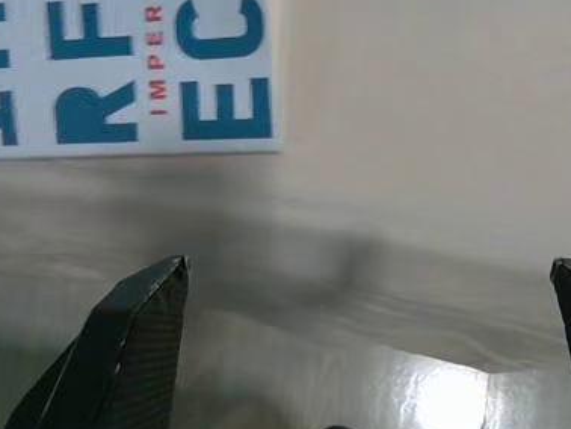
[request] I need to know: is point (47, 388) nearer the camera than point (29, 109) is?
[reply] yes
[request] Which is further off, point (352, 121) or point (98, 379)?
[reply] point (352, 121)
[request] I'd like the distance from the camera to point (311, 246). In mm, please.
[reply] 273mm
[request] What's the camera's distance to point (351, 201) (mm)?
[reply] 261mm
